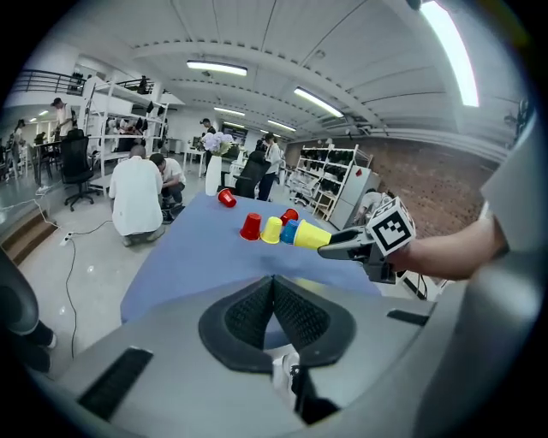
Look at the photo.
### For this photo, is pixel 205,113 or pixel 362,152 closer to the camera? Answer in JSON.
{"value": "pixel 362,152"}

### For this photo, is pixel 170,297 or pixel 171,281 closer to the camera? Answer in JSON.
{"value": "pixel 170,297"}

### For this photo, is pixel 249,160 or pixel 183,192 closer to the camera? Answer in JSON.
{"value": "pixel 249,160"}

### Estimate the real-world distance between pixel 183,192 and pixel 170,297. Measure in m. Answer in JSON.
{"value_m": 2.79}

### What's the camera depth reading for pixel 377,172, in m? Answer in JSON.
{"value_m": 2.48}

